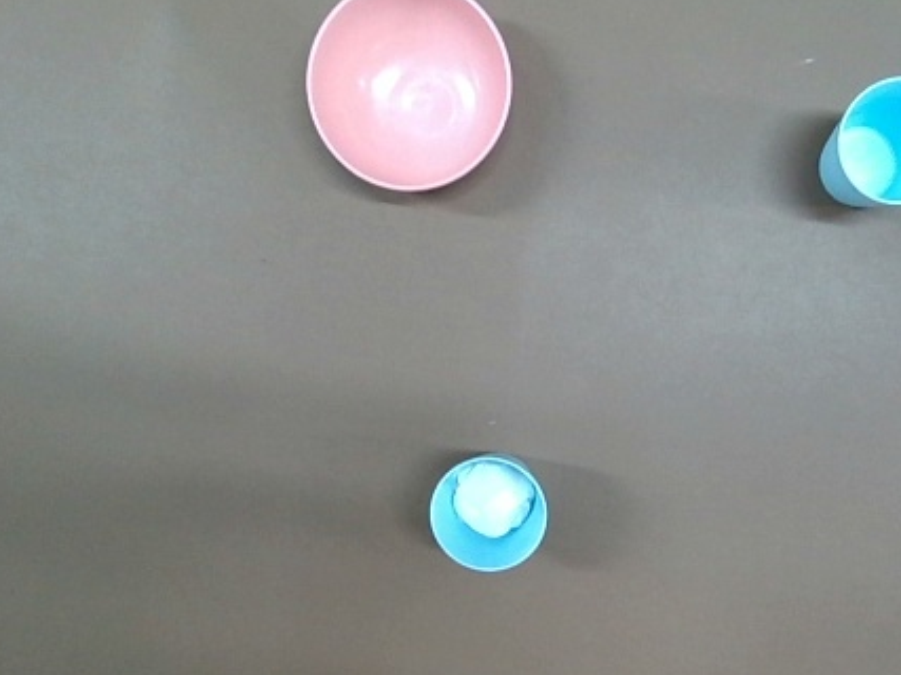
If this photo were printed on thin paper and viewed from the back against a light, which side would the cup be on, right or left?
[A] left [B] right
[A]

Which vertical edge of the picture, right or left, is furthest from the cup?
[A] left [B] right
[A]

